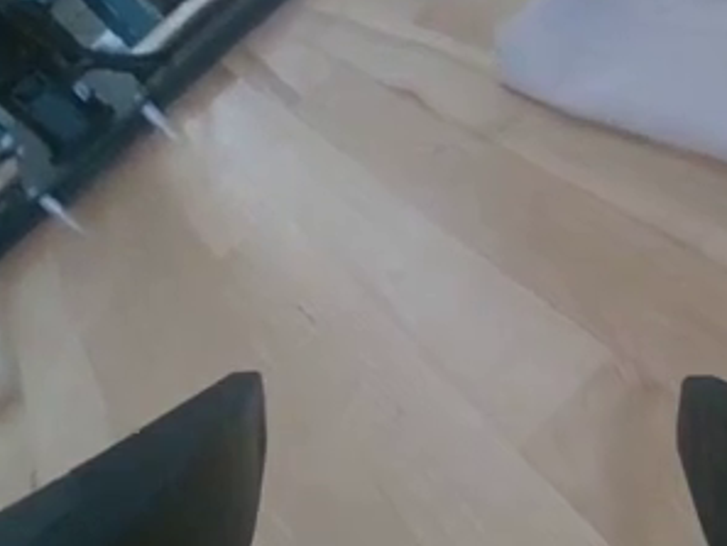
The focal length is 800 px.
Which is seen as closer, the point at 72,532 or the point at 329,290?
the point at 72,532

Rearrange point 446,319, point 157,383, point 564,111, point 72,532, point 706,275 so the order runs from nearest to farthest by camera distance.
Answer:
1. point 72,532
2. point 706,275
3. point 446,319
4. point 564,111
5. point 157,383

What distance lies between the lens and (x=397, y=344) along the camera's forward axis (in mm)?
337

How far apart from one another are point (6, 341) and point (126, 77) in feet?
0.806

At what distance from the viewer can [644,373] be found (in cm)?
25.9

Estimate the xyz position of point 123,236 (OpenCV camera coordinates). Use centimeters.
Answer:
(-16.6, -2.5, 56.3)

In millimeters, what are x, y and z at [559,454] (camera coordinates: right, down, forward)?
(65, 60, 258)

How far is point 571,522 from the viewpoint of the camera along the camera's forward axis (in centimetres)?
24.0

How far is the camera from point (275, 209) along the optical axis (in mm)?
468

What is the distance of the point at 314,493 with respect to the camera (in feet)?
1.013

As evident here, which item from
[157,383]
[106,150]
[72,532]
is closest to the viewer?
[72,532]

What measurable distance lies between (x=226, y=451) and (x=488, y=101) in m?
0.355

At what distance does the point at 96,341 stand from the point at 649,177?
333mm

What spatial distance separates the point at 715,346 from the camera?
0.821 feet

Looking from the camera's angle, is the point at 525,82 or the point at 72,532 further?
the point at 525,82

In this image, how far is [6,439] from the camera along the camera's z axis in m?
0.473

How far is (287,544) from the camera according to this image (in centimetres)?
30.0

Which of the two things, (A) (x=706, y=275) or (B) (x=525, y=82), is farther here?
(B) (x=525, y=82)

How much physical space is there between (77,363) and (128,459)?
17.04 inches

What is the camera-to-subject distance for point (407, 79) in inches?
18.82

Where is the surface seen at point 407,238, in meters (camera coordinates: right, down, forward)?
(0.021, -0.016, 0.379)

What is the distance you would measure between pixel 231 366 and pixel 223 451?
12.34 inches

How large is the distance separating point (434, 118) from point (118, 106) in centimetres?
33.9
